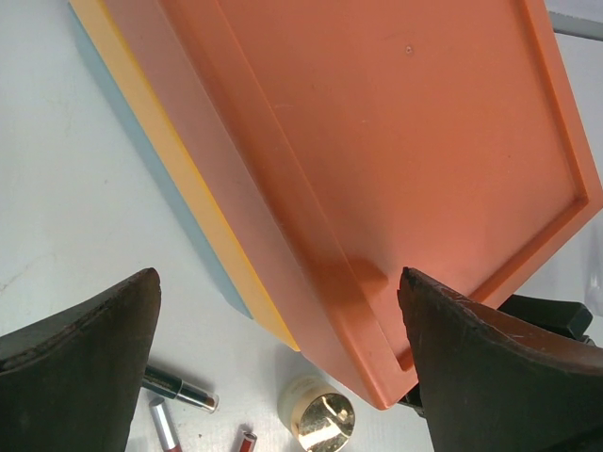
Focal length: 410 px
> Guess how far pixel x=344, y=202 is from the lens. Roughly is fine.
Approximately 15 centimeters.
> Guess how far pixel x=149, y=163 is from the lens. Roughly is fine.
Approximately 32 centimeters.
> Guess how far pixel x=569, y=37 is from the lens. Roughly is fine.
Approximately 55 centimeters.
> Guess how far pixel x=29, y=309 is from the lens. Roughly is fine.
Approximately 28 centimeters.
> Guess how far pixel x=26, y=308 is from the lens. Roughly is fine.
Approximately 28 centimeters.
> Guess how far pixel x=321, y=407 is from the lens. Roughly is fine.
Approximately 35 centimeters.
